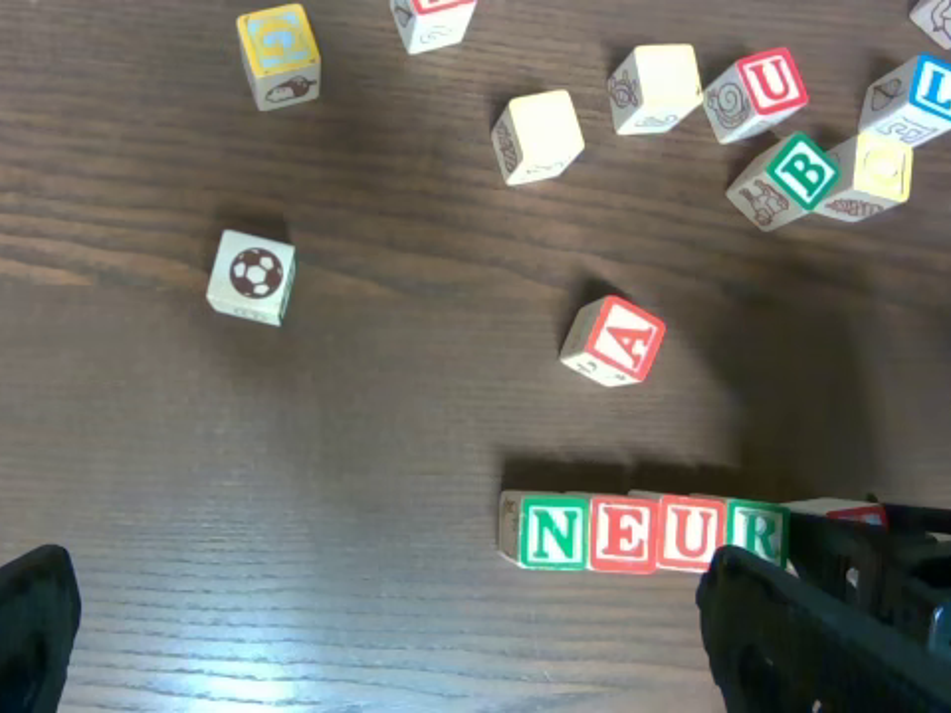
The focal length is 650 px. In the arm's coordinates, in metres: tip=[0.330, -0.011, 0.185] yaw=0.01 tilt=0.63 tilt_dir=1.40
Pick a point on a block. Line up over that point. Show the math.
Block: at (274, 30)
Spot straight below the gripper: (321, 503)
Error right in the image ≈ -0.027 m
Error up in the image ≈ 0.201 m
Image right, in the arm's axes = (cos(yaw), sin(yaw)) = (cos(0.01), sin(0.01)) = (1.000, 0.010)
Image up, in the arm's axes = (-sin(yaw), cos(yaw)) = (-0.010, 1.000)
Move = error right × image right + error up × image up = -0.027 × (1.000, 0.010) + 0.201 × (-0.010, 1.000) = (-0.029, 0.201) m
Target = tip + move = (0.330, -0.011) + (-0.029, 0.201) = (0.301, 0.190) m
Distance to move = √((-0.029)² + 0.201²) = 0.203 m
Lined up before moving (within 0.02 m)? 0.203 ≥ 0.02, so no
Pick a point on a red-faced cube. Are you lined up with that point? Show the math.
Red-faced cube: at (613, 339)
Spot straight below the gripper: (321, 503)
Error right in the image ≈ 0.123 m
Error up in the image ≈ 0.071 m
Image right, in the arm's axes = (cos(yaw), sin(yaw)) = (cos(0.01), sin(0.01)) = (1.000, 0.010)
Image up, in the arm's axes = (-sin(yaw), cos(yaw)) = (-0.010, 1.000)
Move = error right × image right + error up × image up = 0.123 × (1.000, 0.010) + 0.071 × (-0.010, 1.000) = (0.122, 0.072) m
Target = tip + move = (0.330, -0.011) + (0.122, 0.072) = (0.452, 0.061) m
Distance to move = √(0.122² + 0.072²) = 0.142 m
Lined up (within 0.02 m)? 0.142 ≥ 0.02, so no
